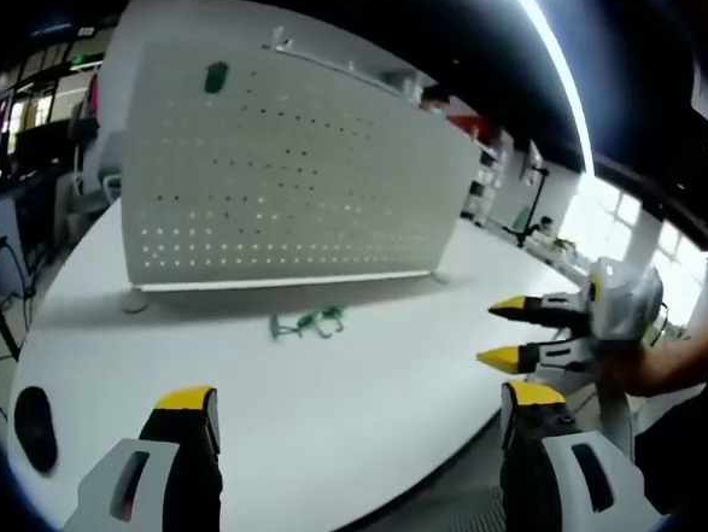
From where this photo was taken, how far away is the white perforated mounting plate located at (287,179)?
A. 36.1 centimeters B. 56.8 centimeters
A.
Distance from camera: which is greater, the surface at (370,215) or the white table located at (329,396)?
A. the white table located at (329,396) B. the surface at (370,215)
B.
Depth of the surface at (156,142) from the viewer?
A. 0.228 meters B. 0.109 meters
A.
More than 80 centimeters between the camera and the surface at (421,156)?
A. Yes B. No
B.
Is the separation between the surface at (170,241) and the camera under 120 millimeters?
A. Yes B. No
B.
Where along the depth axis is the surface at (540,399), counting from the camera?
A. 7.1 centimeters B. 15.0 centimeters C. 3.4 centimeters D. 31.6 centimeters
A.
